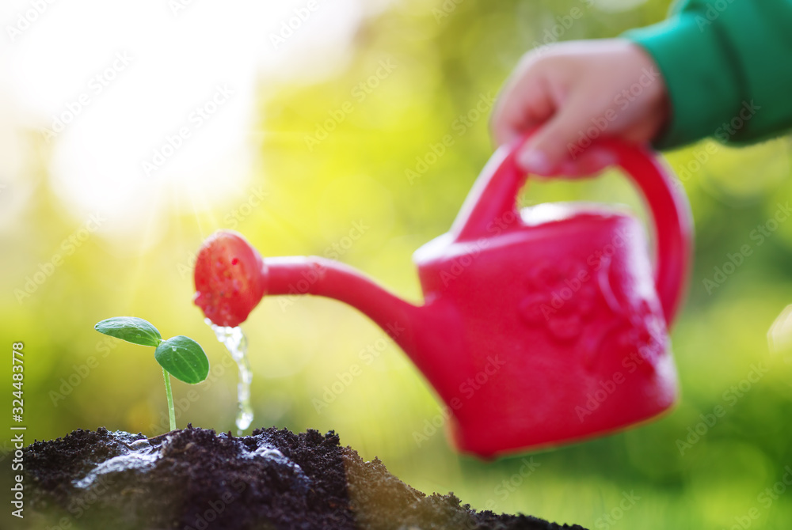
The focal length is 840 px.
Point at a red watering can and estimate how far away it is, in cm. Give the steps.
Location: (512, 308)
Opposite edges: (199, 296), (674, 312)
Size in pixels = sqrt((674 - 199)^2 + (312 - 296)^2) = 475 px
Actual size ≈ 22.2 cm
Depth = focal length * actual size / size in pixels = 840 * 22.2 / 475 = 39.3 cm
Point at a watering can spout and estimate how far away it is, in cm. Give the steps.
Location: (294, 278)
Opposite edges: (196, 266), (436, 323)
Size in pixels = sqrt((436 - 196)^2 + (323 - 266)^2) = 247 px
Actual size ≈ 10.0 cm
Depth = focal length * actual size / size in pixels = 840 * 10.0 / 247 = 34.0 cm
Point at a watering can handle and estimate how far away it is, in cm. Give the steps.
Location: (641, 172)
Opposite edges: (477, 181), (691, 231)
Size in pixels = sqrt((691 - 477)^2 + (231 - 181)^2) = 220 px
Actual size ≈ 11.4 cm
Depth = focal length * actual size / size in pixels = 840 * 11.4 / 220 = 43.5 cm
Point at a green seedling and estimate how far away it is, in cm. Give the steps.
Location: (165, 353)
Opposite edges: (108, 318), (200, 381)
Size in pixels = sqrt((200 - 108)^2 + (381 - 318)^2) = 112 px
Actual size ≈ 4.2 cm
Depth = focal length * actual size / size in pixels = 840 * 4.2 / 112 = 31.5 cm
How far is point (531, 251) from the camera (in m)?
0.389
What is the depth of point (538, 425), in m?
0.388
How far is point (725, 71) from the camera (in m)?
0.488
